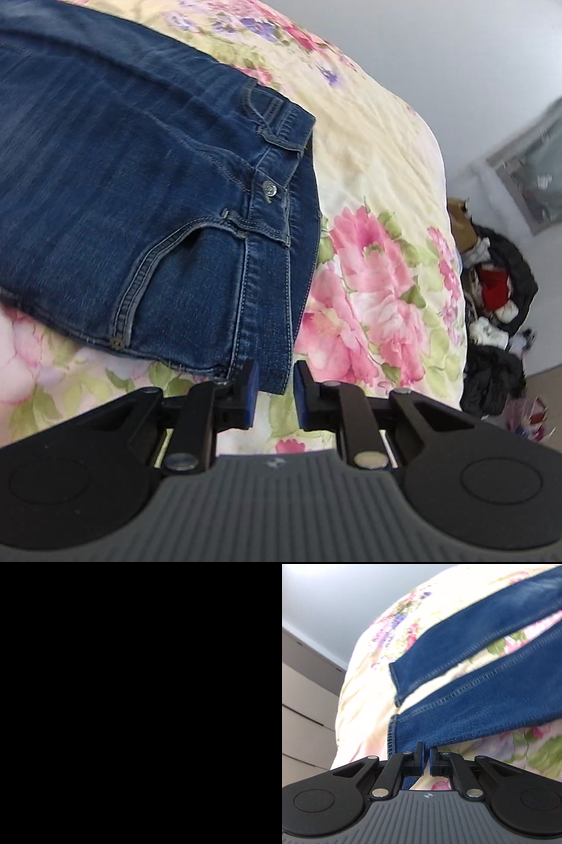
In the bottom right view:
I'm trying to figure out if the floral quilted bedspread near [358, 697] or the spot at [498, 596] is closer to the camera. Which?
The spot at [498, 596].
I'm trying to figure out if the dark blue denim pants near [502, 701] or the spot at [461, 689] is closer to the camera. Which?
The dark blue denim pants near [502, 701].
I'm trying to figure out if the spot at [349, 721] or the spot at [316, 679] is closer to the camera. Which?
The spot at [349, 721].
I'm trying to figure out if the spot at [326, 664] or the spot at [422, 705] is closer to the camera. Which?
The spot at [422, 705].
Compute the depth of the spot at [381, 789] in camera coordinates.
6.2 cm.
